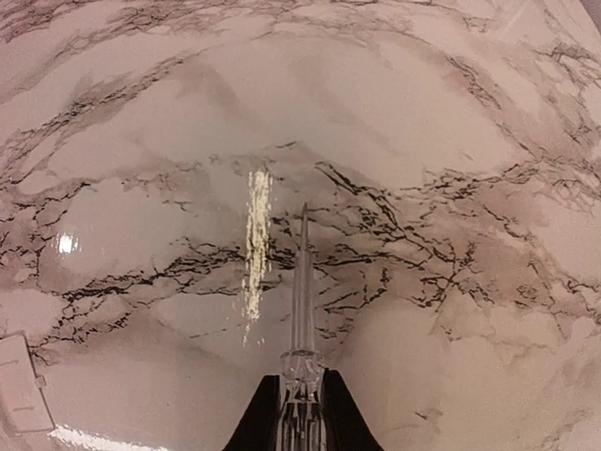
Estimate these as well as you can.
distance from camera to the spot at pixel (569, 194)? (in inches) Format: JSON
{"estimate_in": 5.4}
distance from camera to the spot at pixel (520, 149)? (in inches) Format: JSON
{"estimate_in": 5.5}
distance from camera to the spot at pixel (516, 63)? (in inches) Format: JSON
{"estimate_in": 6.1}
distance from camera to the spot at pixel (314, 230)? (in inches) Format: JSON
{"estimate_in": 5.0}
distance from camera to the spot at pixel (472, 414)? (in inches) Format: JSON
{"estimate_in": 4.4}
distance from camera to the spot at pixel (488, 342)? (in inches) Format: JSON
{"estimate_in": 4.7}
